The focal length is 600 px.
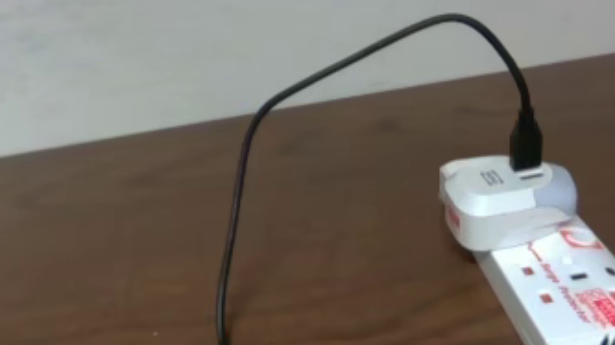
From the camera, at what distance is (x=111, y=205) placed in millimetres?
492

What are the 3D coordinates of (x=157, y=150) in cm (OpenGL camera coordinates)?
(-14.5, 2.1, -57.4)

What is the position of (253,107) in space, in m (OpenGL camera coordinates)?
(-0.056, 0.066, -0.620)

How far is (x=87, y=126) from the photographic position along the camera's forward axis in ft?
2.015

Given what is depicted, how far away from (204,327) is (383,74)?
1.160 ft

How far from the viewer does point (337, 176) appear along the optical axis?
0.482 m

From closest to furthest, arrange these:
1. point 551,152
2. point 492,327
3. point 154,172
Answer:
1. point 492,327
2. point 551,152
3. point 154,172

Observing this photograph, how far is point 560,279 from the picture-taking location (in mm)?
314

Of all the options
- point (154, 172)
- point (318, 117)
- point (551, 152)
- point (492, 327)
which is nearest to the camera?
point (492, 327)

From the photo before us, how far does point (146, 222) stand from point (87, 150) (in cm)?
17.8

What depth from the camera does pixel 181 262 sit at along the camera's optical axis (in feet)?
1.347

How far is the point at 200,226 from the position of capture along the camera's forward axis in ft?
1.466

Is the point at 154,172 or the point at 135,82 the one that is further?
the point at 135,82

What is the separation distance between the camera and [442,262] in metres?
0.375

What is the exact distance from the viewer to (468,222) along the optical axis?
1.108 feet

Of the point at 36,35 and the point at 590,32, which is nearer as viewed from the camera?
the point at 36,35

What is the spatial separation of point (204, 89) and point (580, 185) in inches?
14.11

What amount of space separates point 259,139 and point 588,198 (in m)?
0.284

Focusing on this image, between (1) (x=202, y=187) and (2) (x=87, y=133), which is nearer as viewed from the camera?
(1) (x=202, y=187)

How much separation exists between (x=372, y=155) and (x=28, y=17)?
347mm

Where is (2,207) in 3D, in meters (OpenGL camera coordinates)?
(-0.270, -0.031, -0.518)

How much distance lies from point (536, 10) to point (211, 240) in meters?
0.394

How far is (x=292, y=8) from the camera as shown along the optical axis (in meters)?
0.575
